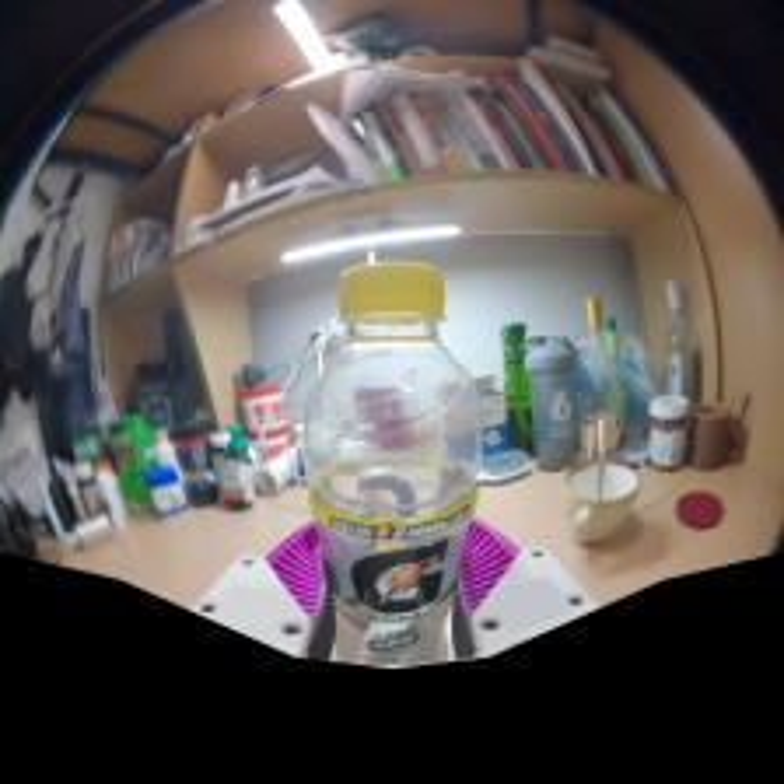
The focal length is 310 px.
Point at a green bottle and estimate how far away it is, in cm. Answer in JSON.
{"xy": [516, 379], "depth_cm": 54.3}
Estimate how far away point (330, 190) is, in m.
0.376
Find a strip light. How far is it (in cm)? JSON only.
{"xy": [425, 232], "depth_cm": 46.4}
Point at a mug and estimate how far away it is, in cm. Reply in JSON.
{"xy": [593, 519], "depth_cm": 23.2}
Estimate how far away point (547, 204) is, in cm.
41.4
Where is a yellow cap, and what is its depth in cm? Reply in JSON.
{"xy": [390, 288], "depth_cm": 8.4}
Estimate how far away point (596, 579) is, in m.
0.193
